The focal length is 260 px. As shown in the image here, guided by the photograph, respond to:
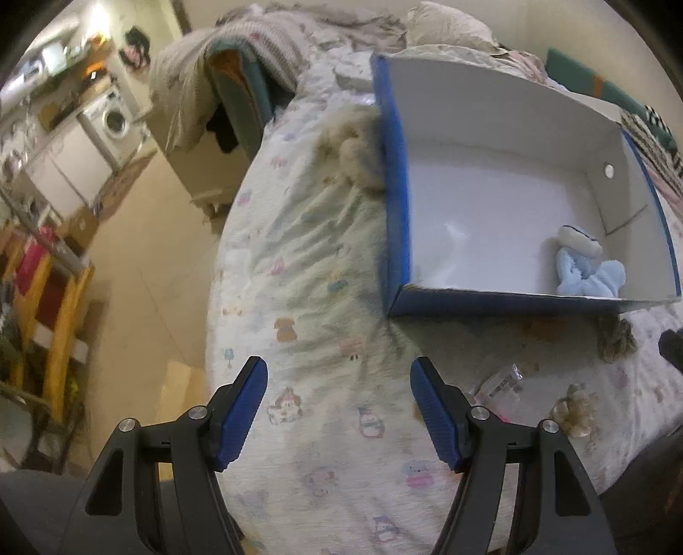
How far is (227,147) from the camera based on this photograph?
0.658 m

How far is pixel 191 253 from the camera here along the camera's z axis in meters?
0.941

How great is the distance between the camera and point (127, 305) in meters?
0.874

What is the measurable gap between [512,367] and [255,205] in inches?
12.96

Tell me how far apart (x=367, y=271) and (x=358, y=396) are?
0.113m

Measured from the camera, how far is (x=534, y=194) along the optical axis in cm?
24.2

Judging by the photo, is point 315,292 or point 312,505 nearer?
point 312,505

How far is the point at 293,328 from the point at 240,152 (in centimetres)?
69.5

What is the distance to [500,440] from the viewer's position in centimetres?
5.7

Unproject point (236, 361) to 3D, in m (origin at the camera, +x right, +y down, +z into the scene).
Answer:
(-0.090, 0.063, 0.214)

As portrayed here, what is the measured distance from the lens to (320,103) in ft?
1.360

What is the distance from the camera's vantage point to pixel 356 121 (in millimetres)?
264

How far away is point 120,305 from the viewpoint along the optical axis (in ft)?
2.898

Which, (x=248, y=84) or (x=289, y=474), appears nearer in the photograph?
(x=289, y=474)

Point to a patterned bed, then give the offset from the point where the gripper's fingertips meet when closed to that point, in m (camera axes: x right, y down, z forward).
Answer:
[325,273], offset (-0.013, -0.051, 0.122)

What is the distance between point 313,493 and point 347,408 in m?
0.076

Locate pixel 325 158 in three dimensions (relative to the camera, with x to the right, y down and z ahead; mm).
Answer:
(-19, -185, 336)

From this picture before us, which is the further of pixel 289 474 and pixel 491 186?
pixel 491 186
